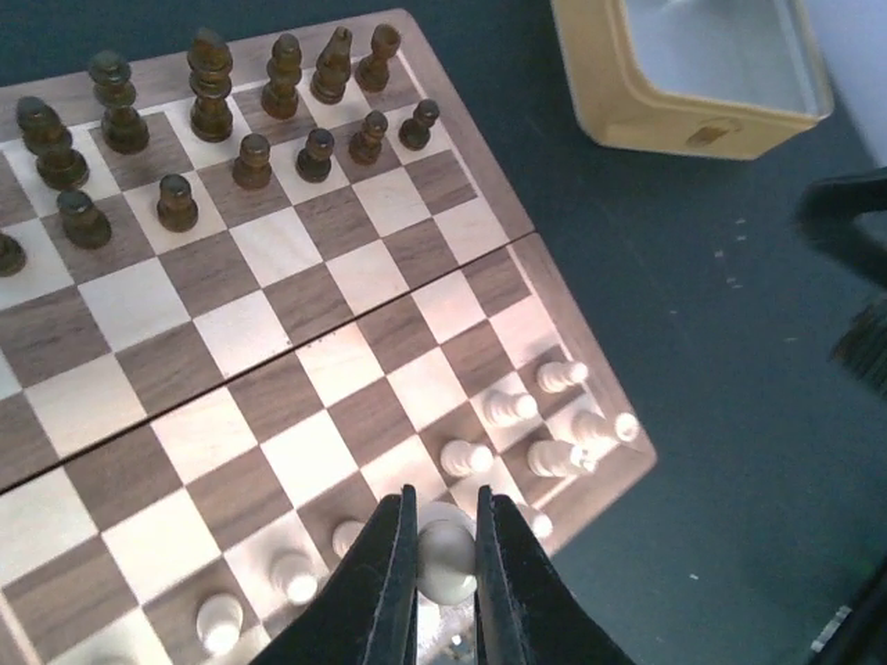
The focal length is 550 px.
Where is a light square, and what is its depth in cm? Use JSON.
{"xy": [88, 402], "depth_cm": 19.8}
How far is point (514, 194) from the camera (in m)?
0.296
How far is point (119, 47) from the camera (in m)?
0.255
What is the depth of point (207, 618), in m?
0.191
